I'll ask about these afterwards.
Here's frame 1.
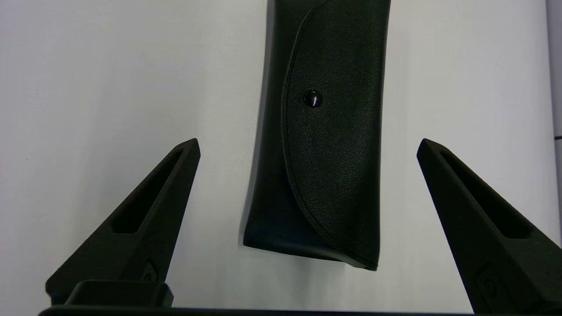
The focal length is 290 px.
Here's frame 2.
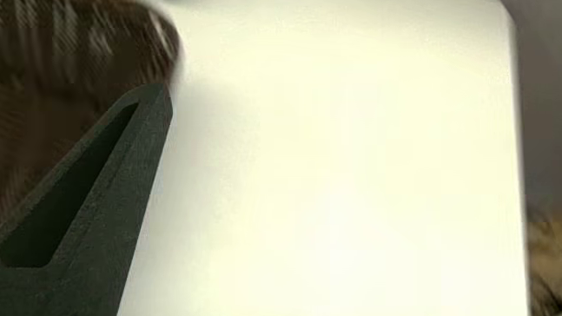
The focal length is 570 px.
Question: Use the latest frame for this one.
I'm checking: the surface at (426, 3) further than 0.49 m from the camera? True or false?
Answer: true

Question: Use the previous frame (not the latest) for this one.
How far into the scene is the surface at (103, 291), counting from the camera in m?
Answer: 0.061

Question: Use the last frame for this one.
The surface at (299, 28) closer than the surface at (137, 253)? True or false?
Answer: false

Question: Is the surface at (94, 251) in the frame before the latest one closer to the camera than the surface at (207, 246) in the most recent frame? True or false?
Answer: true

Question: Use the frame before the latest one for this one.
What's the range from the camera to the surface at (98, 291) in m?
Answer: 0.060

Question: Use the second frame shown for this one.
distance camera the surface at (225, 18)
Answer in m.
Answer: 0.563

